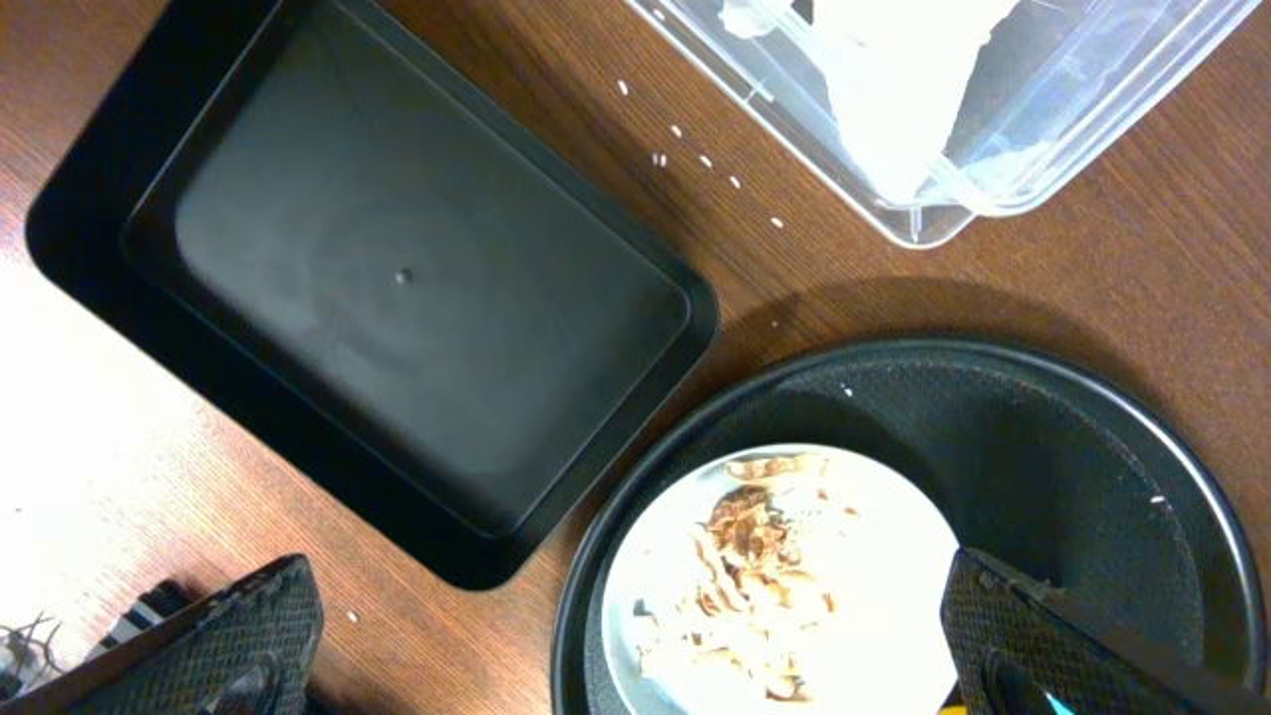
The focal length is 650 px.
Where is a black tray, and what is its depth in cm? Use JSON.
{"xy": [310, 221], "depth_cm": 32.2}
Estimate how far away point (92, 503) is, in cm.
34.3
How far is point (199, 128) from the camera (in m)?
0.316
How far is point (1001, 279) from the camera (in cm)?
32.4
